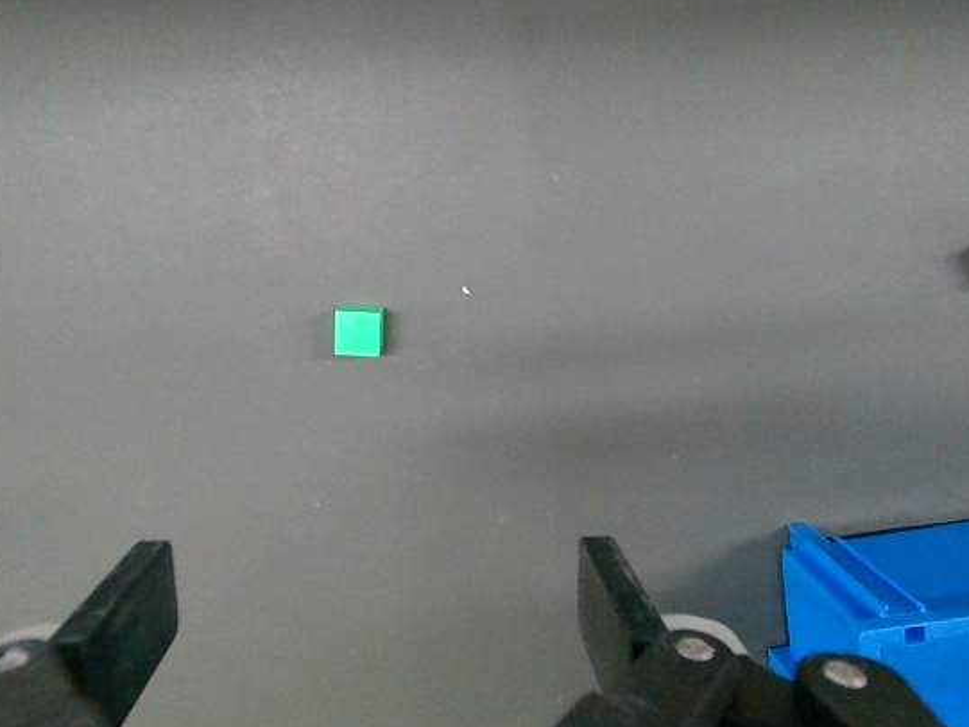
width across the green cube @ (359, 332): 1.6 in.
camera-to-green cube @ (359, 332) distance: 21.8 in.
